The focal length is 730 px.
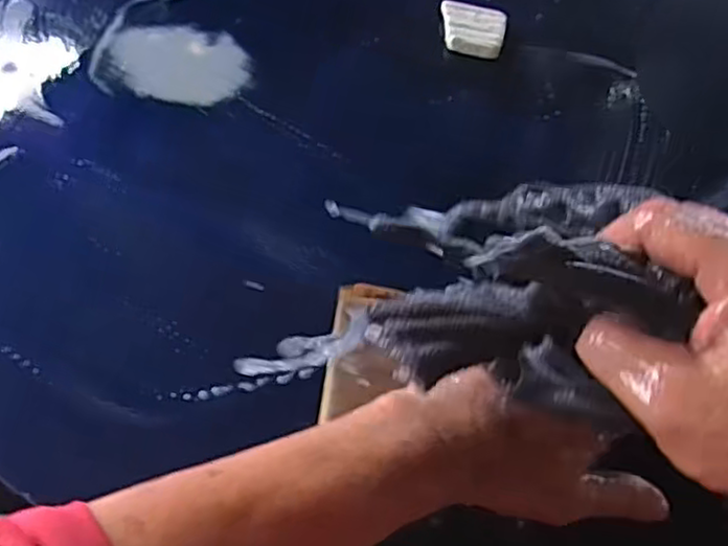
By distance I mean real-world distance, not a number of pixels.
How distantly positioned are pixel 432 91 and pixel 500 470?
1.044 feet

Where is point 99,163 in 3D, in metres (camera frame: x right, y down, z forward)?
(-0.191, -0.079, 0.528)

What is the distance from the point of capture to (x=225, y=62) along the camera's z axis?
22.67 inches

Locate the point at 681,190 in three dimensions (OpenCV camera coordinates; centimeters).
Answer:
(22.6, -5.8, 52.3)

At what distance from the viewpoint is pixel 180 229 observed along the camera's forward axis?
0.507 metres

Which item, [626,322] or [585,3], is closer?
[626,322]

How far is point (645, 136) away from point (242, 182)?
30.1cm

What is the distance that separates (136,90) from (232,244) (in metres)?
0.152

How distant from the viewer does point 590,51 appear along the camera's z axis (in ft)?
1.979

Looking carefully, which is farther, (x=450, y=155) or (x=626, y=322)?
(x=450, y=155)

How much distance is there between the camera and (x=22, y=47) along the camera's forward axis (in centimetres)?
59.8

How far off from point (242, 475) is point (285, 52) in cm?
38.3

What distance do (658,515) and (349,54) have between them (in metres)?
0.403

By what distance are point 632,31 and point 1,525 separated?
606mm

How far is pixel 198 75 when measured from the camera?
1.845 feet

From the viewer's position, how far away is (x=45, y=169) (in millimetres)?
518

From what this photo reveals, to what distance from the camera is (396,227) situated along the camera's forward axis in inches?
12.60

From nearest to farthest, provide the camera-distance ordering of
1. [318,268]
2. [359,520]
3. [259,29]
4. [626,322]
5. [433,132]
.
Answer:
[626,322] < [359,520] < [318,268] < [433,132] < [259,29]

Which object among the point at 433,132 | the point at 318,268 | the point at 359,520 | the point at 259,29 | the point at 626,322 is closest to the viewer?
the point at 626,322

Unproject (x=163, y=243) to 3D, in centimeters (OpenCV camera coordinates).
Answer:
(-13.8, -2.0, 50.2)

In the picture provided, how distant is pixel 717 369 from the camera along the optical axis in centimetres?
25.4

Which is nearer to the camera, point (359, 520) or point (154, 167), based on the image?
point (359, 520)

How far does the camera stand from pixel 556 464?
0.357 m
